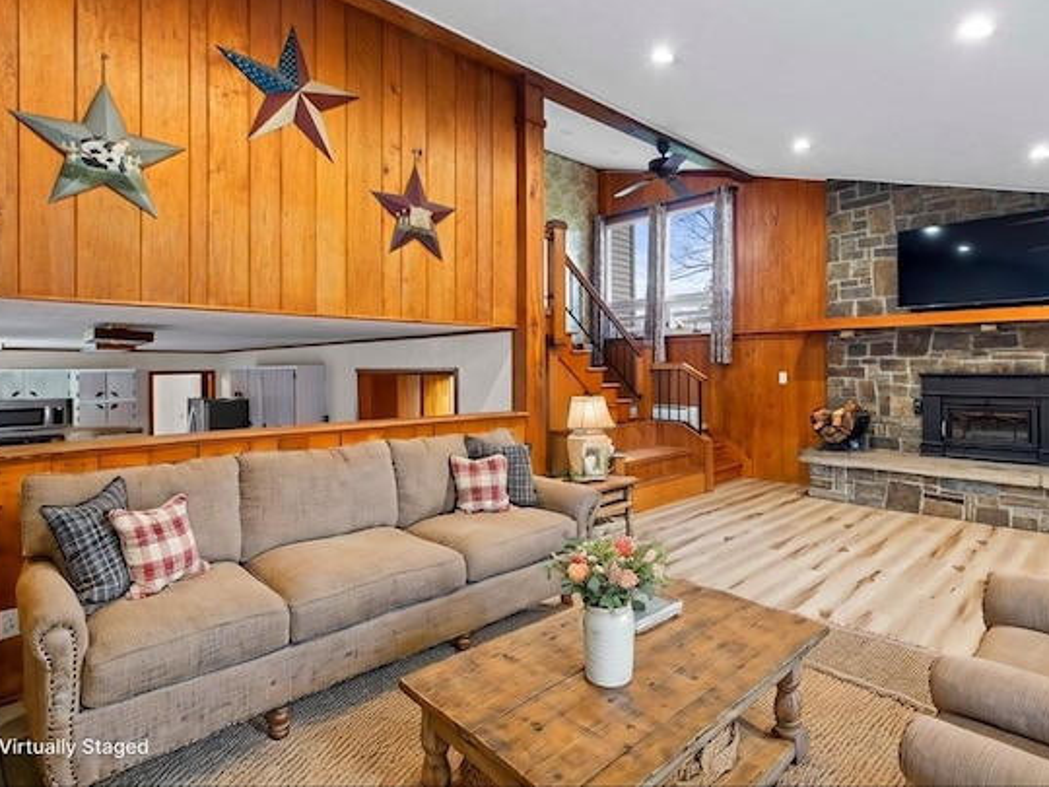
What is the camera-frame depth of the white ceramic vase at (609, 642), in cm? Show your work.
Opposite edges: (608, 609), (608, 689)
True size across the view: about 23.8 cm
Size in pixels = 689 - 609 = 80 px
Focal length: about 600 px
Depth = focal length * true size / size in pixels = 600 * 23.8 / 80 = 178.5 cm
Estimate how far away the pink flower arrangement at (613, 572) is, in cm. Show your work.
Opposite edges: (550, 578), (663, 557)
True size across the view: about 34.7 cm
Size in pixels = sqrt((663 - 550)^2 + (578 - 557)^2) = 115 px
Depth = focal length * true size / size in pixels = 600 * 34.7 / 115 = 181.0 cm
